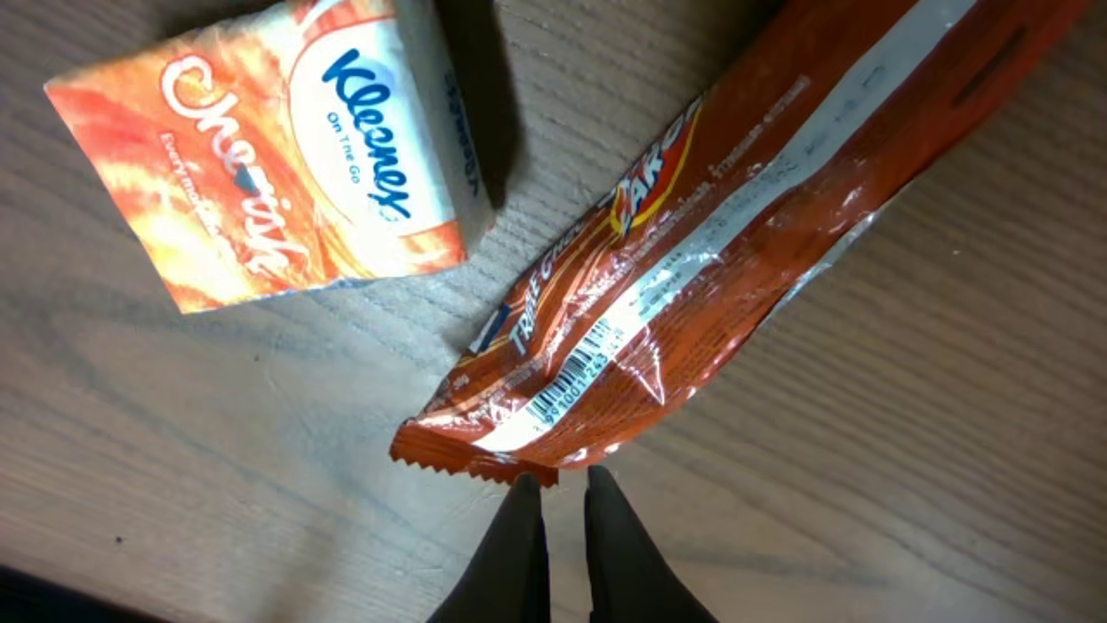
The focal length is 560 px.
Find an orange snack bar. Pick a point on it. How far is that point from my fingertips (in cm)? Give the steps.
Where the fingertips would meet: pixel (547, 515), depth ≈ 9.5 cm
Orange snack bar: pixel (867, 80), depth ≈ 10.1 cm
Forward = object depth − fingertip depth = 10.1 − 9.5 = 0.6 cm
Right of the fingertips ≈ 5.8 cm
Down from the fingertips ≈ -7.6 cm
Straight-line distance = √(forward² + right² + down²) = √(0.6² + 5.8² + (-7.6)²) = 9.6 cm
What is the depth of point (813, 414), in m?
0.156
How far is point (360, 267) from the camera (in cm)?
11.5
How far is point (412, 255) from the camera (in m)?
0.110
